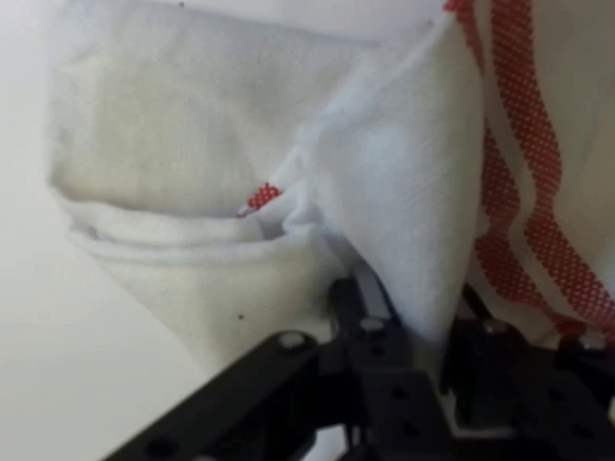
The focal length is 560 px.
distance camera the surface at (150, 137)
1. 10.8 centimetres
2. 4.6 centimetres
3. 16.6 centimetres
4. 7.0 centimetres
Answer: 3.
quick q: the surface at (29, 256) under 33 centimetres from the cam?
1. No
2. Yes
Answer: 2.
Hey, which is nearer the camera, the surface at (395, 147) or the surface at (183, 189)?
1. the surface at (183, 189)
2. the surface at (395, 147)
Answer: 2.
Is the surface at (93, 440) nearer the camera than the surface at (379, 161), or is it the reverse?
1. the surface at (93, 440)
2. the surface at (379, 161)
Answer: 2.
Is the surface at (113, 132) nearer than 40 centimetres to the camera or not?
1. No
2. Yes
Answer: 2.
